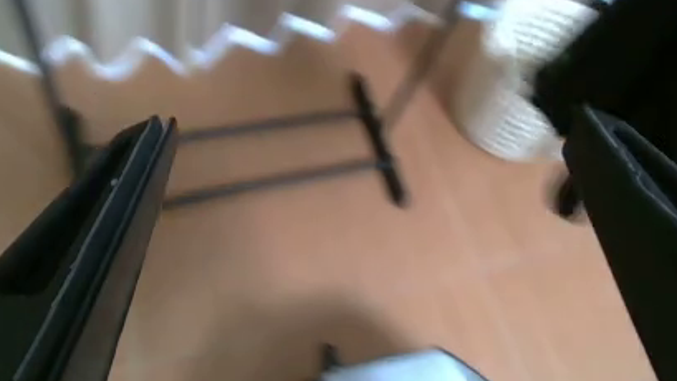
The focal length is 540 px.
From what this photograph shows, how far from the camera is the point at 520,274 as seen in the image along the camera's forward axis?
1387mm

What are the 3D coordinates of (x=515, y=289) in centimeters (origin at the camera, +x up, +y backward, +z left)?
(-24.3, -136.7, -43.9)

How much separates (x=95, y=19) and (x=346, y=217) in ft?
2.427

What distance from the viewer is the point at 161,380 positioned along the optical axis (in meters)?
1.093

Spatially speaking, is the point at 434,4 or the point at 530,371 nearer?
the point at 530,371

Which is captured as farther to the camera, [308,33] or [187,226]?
[308,33]

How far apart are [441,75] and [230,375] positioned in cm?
101.5

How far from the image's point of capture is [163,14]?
126.2cm

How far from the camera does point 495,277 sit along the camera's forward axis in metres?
1.366

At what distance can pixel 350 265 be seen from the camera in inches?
50.73

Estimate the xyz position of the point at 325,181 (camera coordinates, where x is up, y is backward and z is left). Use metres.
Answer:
(0.026, -1.366, 0.034)

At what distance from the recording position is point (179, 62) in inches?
55.48

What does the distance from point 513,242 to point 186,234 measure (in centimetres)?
82.4

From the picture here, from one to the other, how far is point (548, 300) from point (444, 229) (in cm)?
31.2

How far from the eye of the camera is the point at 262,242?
1.262 metres

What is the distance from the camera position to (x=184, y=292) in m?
1.175

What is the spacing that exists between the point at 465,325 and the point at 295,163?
1.861 feet

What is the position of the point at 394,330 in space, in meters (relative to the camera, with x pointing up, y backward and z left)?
(-0.315, -1.249, -0.126)

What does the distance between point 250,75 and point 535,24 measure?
2.648 ft

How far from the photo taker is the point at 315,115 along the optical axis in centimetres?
143.2
